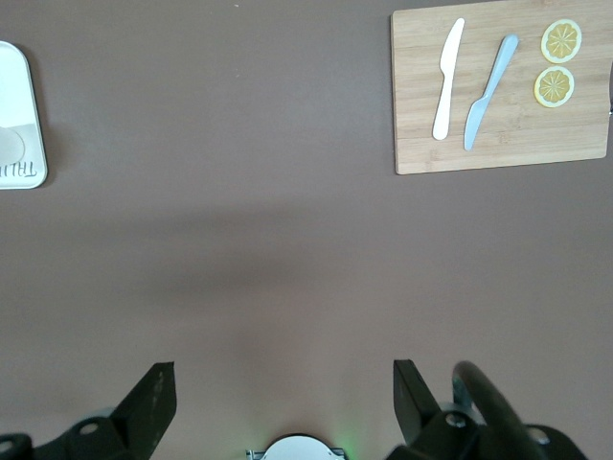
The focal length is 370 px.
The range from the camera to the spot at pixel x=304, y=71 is 0.565 m.
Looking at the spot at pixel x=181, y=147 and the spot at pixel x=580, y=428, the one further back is the spot at pixel x=580, y=428.
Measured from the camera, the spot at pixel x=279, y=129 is 0.584 m away.
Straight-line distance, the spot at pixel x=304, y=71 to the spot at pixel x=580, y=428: 0.812 m.
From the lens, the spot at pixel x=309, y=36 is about 0.555 m away.
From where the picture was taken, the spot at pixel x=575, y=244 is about 0.618 m away.
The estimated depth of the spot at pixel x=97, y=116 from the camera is 0.581 m.
